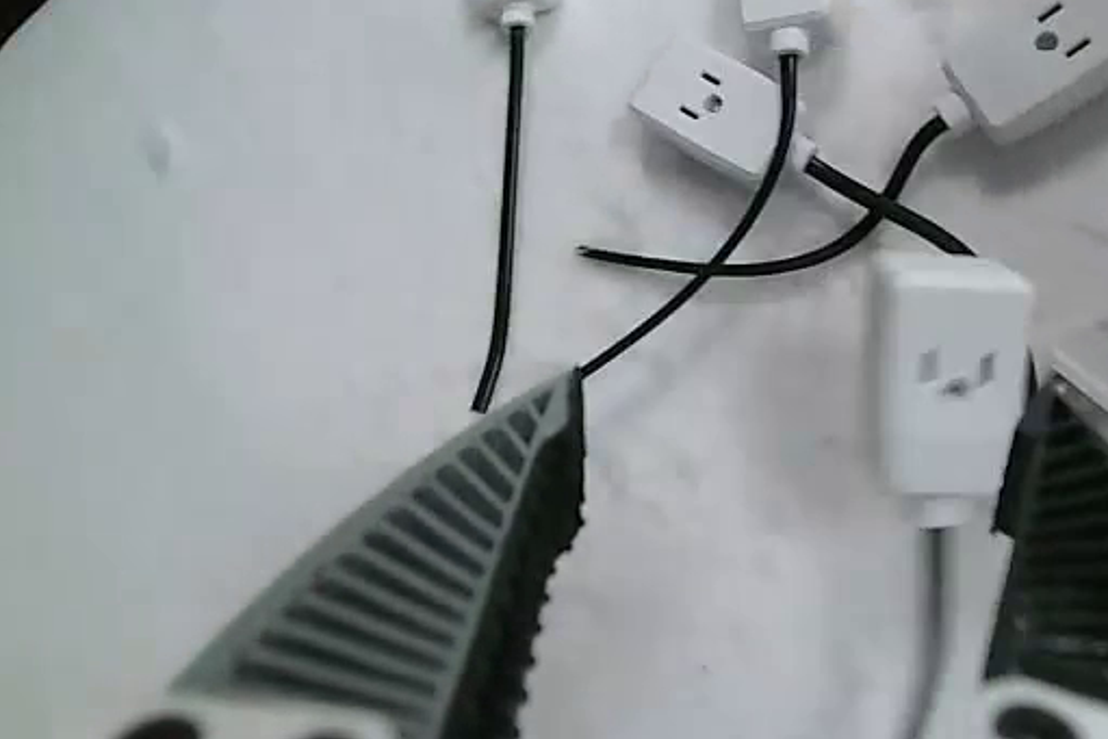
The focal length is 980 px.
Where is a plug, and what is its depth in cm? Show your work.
Pixel: (1059, 48)
Endpoints: (1013, 7), (1075, 107)
Apparent size = sqrt((1075 - 1013)^2 + (107 - 7)^2) = 118 px
Actual size ≈ 3.0 cm
Distance = focal length * actual size / apparent size = 980 * 3.0 / 118 = 24.9 cm
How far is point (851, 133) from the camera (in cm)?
28.6
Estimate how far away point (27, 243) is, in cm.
42.2
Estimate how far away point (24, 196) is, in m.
0.43
